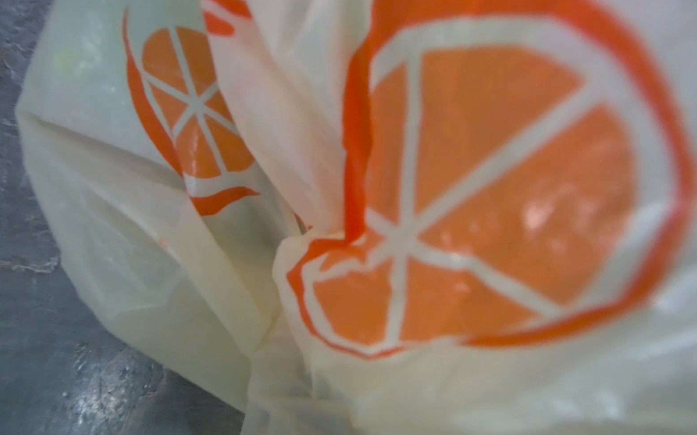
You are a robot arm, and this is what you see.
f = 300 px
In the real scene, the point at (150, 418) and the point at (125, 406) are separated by 1 centimeter, point to point.
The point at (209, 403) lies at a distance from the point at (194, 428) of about 1 centimeter.
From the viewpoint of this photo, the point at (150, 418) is 11 centimeters away.
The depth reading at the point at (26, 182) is 9 centimeters.
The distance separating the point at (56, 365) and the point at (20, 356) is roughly 1 centimeter.
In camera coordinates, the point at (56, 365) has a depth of 10 centimeters.
